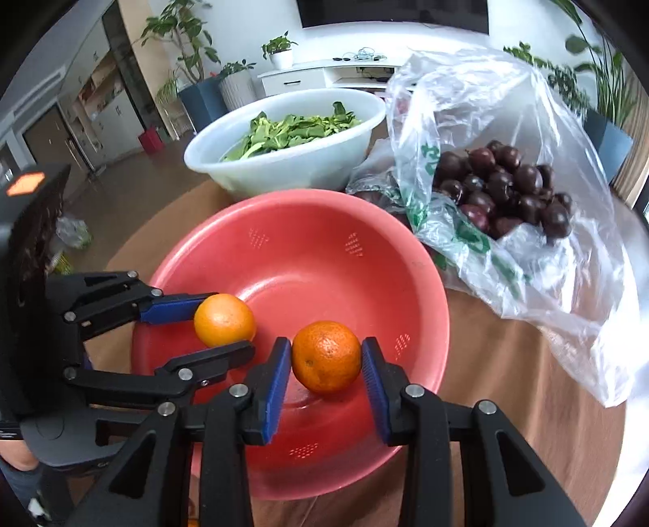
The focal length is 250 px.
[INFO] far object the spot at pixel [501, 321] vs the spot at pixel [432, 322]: The spot at pixel [501, 321].
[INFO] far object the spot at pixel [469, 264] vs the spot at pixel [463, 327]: The spot at pixel [463, 327].
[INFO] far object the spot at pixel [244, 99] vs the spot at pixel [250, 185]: The spot at pixel [244, 99].
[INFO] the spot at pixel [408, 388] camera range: 7.7 centimeters.
